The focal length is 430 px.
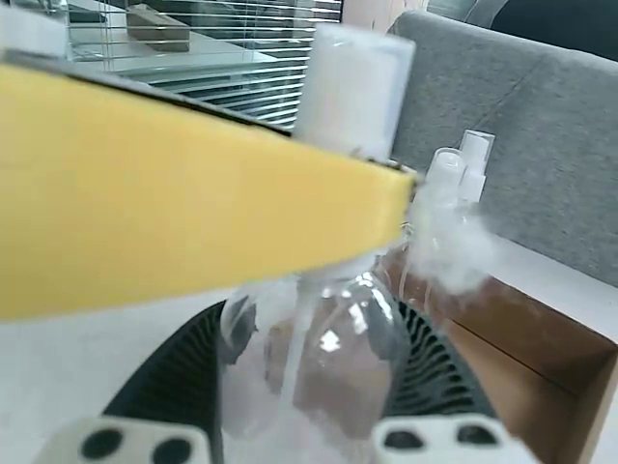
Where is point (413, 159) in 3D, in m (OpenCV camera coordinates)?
(0.120, -0.090, 0.544)

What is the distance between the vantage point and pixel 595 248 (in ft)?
1.465

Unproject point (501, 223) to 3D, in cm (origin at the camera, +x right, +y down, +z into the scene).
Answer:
(21.1, -1.0, 50.3)

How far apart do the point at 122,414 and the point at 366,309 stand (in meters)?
0.053

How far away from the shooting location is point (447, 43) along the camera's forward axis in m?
0.466

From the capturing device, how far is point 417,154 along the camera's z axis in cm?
53.8

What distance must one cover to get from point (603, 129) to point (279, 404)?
16.81 inches

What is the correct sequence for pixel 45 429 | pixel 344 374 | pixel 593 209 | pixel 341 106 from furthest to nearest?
1. pixel 593 209
2. pixel 45 429
3. pixel 344 374
4. pixel 341 106

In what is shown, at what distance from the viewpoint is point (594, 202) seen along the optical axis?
0.431 meters

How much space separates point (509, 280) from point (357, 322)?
0.384m

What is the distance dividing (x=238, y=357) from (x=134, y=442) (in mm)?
34

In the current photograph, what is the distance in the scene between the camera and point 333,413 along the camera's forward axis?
10.2 centimetres

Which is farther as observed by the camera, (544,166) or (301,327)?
(544,166)

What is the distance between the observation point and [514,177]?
0.472m

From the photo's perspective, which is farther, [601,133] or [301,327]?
[601,133]

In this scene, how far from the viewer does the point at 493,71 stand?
0.444 metres

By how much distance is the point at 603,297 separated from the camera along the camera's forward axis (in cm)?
43.5

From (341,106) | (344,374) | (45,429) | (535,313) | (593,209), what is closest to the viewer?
(341,106)

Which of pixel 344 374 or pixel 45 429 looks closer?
pixel 344 374

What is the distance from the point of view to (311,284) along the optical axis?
9.4 centimetres

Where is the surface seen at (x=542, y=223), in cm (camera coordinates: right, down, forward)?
(24.2, -0.9, 47.3)

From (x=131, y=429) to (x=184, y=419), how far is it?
12 millimetres

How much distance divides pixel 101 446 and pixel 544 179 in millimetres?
479
